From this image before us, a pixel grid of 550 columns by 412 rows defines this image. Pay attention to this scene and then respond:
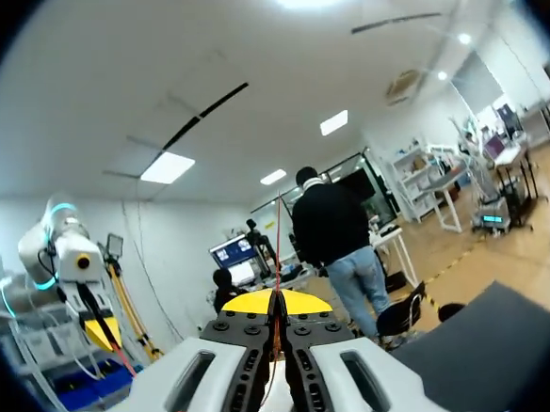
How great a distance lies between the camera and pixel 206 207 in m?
4.425

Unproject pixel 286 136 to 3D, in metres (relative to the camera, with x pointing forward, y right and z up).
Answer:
(3.224, 0.197, 1.172)

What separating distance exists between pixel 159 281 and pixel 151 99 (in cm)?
229.6

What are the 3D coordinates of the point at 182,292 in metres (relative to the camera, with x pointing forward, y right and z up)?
(2.581, -1.411, -1.308)

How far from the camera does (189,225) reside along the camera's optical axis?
3584mm

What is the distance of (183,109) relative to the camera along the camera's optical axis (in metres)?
1.585

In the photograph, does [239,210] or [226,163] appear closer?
[226,163]

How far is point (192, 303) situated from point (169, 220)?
146.4cm

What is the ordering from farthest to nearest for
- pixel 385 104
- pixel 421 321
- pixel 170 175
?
pixel 385 104 → pixel 170 175 → pixel 421 321

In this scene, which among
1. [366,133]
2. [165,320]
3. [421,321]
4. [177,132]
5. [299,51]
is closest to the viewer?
[421,321]

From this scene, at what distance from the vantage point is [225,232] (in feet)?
15.148

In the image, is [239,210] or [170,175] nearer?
[170,175]

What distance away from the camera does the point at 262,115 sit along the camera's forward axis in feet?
7.637

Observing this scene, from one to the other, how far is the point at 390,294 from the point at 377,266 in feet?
3.394

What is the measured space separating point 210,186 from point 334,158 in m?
3.840

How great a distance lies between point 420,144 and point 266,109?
372.3 centimetres

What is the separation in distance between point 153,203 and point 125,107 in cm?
212.8

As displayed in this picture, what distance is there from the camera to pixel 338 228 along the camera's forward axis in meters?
1.227

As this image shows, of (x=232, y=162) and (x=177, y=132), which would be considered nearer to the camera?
(x=177, y=132)

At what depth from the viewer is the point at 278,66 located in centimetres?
159.8

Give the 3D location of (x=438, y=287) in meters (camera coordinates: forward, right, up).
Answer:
(1.331, 1.600, -0.806)

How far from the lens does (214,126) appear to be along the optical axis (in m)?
2.105

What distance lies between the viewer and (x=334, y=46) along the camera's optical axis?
1522 mm
